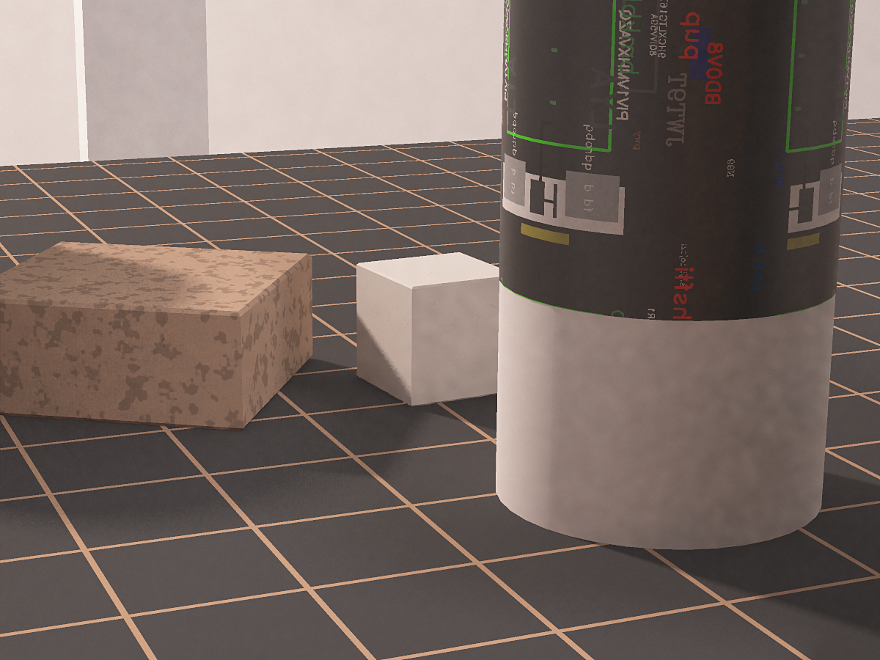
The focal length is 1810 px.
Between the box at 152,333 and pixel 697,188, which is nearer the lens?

Pixel 697,188.

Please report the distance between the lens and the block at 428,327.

Close to 38.2 cm.

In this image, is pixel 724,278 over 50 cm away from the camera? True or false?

false

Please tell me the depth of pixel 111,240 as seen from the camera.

It's 54.9 cm away.

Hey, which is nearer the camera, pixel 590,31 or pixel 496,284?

Pixel 590,31 is nearer the lens.

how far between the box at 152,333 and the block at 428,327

Straight line: 5.8 cm.

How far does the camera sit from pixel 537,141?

Roughly 30.2 cm from the viewpoint.

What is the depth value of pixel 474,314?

It's roughly 38.7 cm from the lens.

